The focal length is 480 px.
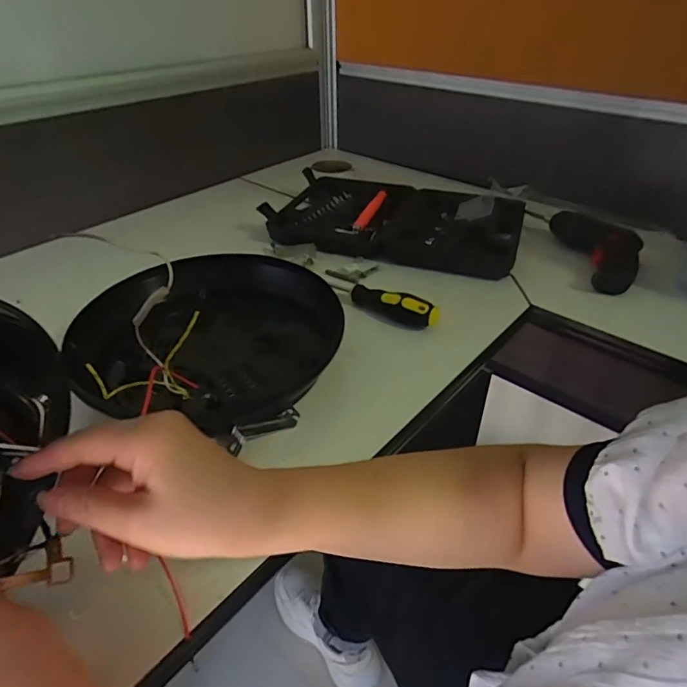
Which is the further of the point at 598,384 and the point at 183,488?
the point at 598,384

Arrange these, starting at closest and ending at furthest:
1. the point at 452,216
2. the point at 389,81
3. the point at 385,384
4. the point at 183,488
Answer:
the point at 183,488 < the point at 385,384 < the point at 452,216 < the point at 389,81

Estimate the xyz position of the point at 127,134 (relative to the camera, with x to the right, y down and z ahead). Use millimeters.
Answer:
(-382, -370, 846)

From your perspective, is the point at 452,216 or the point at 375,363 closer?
the point at 375,363

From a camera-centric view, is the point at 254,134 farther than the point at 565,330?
Yes

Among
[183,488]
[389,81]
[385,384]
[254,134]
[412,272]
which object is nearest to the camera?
[183,488]

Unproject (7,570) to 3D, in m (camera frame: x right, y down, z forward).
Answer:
(-0.177, 0.120, 0.252)

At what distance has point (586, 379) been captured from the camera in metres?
0.56

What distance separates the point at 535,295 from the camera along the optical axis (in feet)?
1.82

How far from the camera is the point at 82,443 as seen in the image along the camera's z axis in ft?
0.76

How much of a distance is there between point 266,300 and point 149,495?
1.094 feet

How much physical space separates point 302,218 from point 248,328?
239 mm

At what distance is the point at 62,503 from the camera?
0.768 feet

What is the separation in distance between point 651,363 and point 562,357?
95 mm

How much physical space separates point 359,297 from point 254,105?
53.8 cm

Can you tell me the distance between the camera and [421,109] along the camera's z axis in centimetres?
87.2

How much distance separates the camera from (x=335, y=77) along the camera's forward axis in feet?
2.99

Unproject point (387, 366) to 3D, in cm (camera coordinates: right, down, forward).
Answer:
(4.4, 2.3, 47.1)

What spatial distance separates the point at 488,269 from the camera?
0.58 m

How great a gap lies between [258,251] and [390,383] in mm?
312

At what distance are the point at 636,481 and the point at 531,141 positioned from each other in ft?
2.20

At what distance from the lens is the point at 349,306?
0.55 metres

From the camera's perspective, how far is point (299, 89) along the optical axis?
34.93 inches
